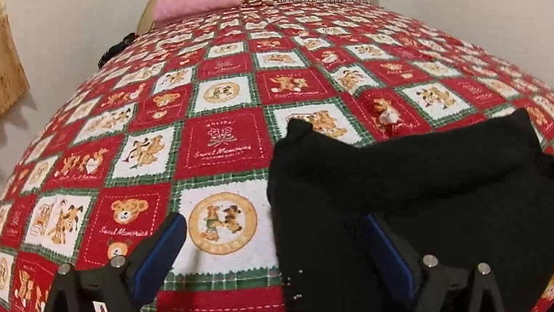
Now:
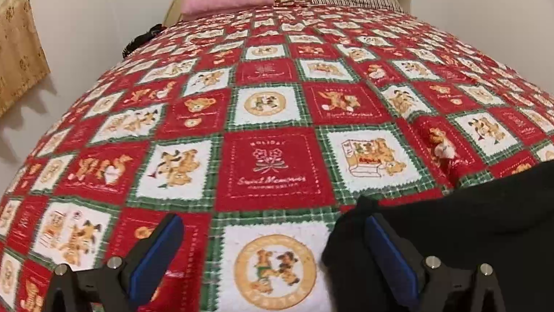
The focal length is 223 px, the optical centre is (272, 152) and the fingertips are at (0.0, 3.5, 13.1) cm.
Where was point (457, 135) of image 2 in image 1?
[402, 103]
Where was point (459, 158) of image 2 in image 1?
[402, 122]
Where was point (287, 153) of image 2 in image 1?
[236, 129]
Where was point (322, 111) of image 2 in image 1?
[271, 93]
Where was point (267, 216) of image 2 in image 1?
[217, 179]
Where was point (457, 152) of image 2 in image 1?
[401, 117]
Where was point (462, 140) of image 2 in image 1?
[408, 107]
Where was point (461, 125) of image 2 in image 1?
[408, 95]
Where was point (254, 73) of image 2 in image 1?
[214, 68]
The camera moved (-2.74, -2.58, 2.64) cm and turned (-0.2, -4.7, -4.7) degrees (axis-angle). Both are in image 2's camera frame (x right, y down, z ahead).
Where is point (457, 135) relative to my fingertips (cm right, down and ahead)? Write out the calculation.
In image 1: (402, 103)
Lens distortion: too large to triangulate
Estimated depth ≈ 17.2 cm
Right of the camera ≈ 19.2 cm
Down from the camera ≈ -1.7 cm
Offset = (right, down, depth) - fingertips = (19.2, -1.7, 17.2) - (0.0, 3.5, 13.1) = (19.2, -5.2, 4.1) cm
Would the fingertips close on that exact spot? no
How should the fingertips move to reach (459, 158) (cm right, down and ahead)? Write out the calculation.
In image 1: (402, 122)
Lens distortion: too large to triangulate
Estimated depth ≈ 15.1 cm
Right of the camera ≈ 17.2 cm
Down from the camera ≈ 0.6 cm
Offset = (right, down, depth) - fingertips = (17.2, 0.6, 15.1) - (0.0, 3.5, 13.1) = (17.2, -2.9, 2.0) cm
Would the fingertips close on that exact spot? no
